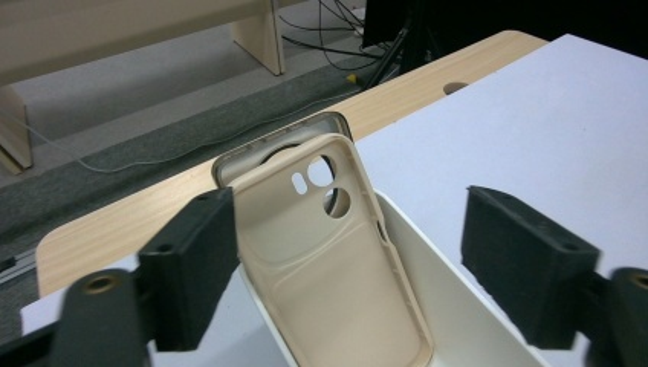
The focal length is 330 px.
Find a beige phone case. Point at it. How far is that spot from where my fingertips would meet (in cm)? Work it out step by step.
Where the fingertips would meet: pixel (351, 205), depth ≈ 11.4 cm
Beige phone case: pixel (318, 254), depth ≈ 18.8 cm
Forward = object depth − fingertip depth = 18.8 − 11.4 = 7.4 cm
Right of the fingertips ≈ -1.2 cm
Down from the fingertips ≈ 3.3 cm
Total distance = √(forward² + right² + down²) = √(7.4² + (-1.2)² + 3.3²) = 8.2 cm
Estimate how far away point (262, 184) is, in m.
0.170
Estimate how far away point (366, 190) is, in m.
0.191
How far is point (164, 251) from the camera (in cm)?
6.9
